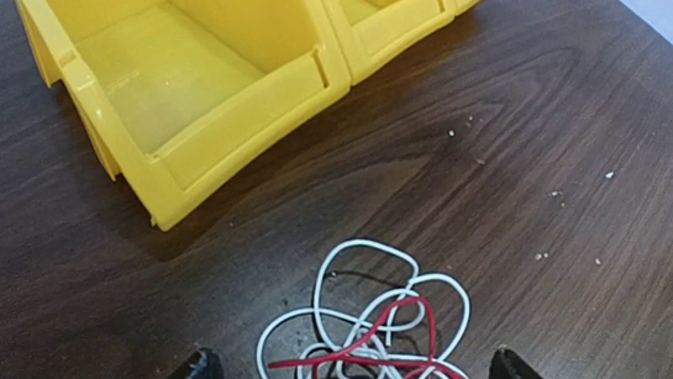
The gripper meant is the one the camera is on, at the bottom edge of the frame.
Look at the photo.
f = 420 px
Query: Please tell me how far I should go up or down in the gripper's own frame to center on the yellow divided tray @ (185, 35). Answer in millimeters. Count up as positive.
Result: 58
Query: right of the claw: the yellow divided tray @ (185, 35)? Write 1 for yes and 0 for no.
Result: 0
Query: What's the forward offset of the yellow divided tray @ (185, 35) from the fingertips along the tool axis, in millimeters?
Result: 201
